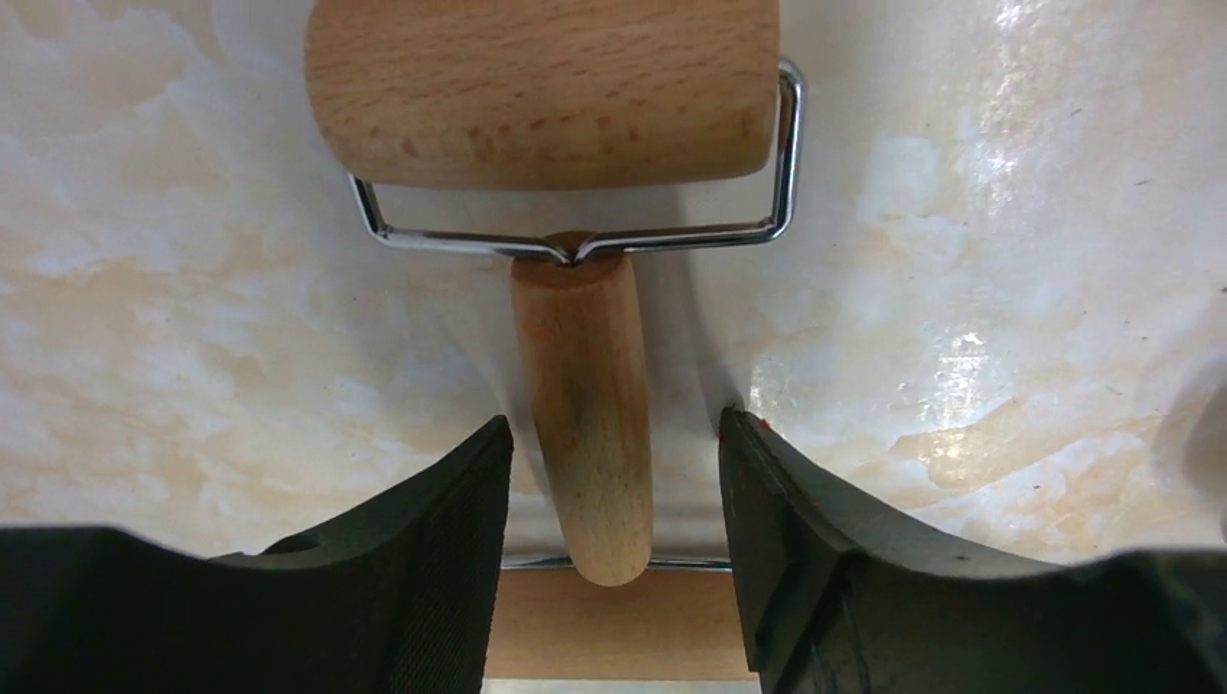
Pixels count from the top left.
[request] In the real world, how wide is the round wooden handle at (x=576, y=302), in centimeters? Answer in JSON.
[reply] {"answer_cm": 2.3}
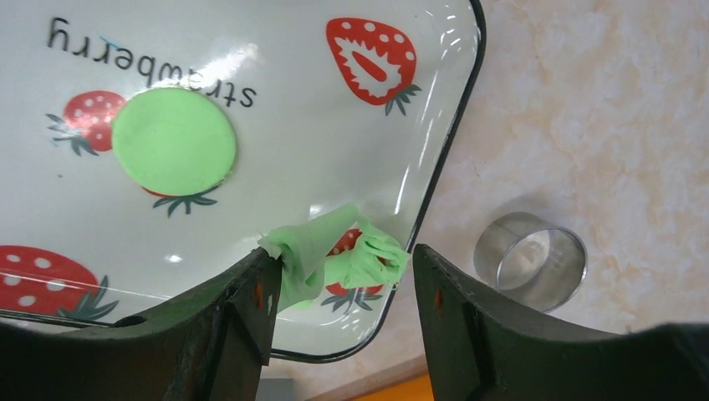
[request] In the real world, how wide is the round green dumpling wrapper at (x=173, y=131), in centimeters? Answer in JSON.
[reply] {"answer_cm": 6.7}
